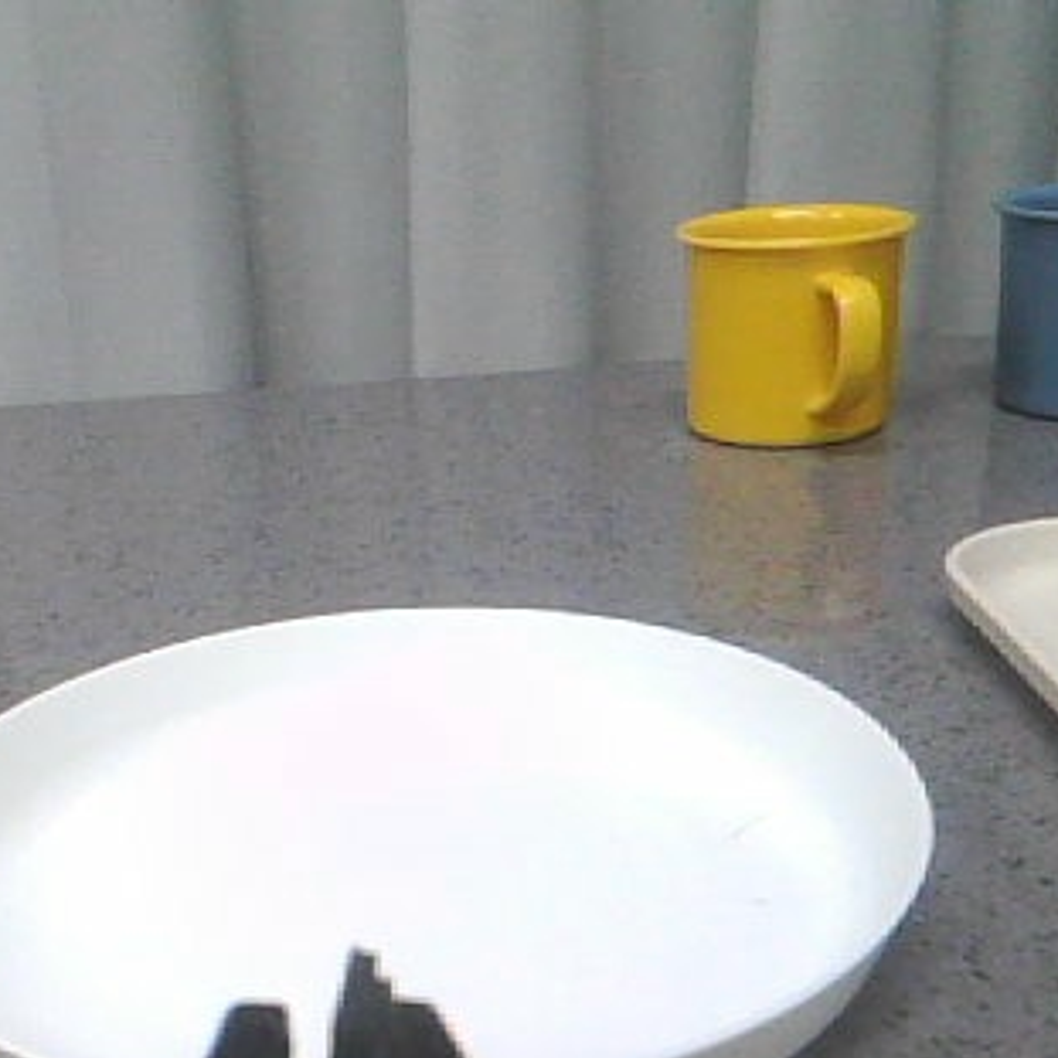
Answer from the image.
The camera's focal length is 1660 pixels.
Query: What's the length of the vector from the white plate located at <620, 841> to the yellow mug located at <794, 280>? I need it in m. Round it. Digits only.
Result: 0.29
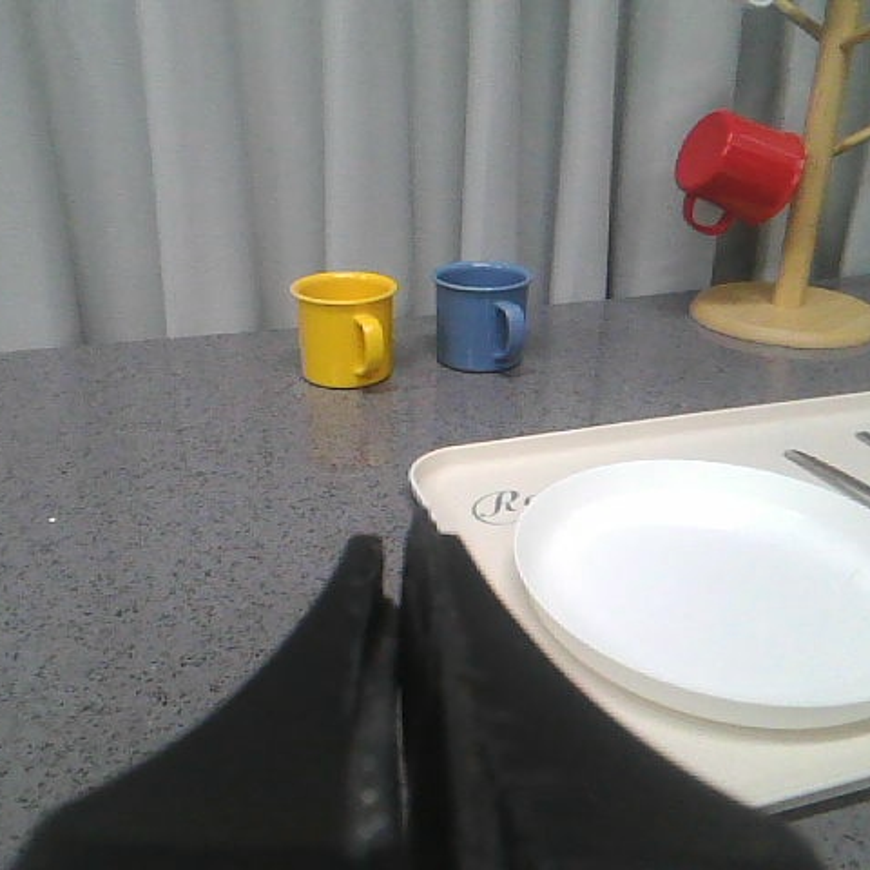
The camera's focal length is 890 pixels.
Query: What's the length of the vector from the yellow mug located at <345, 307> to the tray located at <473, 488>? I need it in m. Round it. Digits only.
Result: 0.18
